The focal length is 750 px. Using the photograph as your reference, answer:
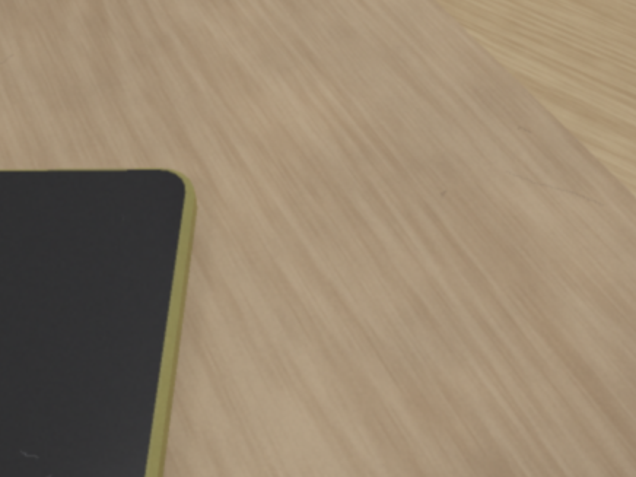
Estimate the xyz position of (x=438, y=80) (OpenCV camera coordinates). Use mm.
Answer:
(37, -48, 226)

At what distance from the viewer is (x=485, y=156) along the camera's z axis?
0.680ft

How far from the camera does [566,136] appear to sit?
21.1 cm

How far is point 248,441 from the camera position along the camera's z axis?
0.161 meters

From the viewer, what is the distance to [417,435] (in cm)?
16.1

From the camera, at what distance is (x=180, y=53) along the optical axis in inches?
9.27

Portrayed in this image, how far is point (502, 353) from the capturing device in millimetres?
171

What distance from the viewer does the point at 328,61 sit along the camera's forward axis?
0.232 metres

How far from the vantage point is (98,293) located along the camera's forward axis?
6.83 inches

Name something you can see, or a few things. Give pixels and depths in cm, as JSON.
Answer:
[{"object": "phone", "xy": [8, 379], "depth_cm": 16.1}]

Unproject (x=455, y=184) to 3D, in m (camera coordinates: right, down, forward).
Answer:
(0.037, -0.015, 0.202)
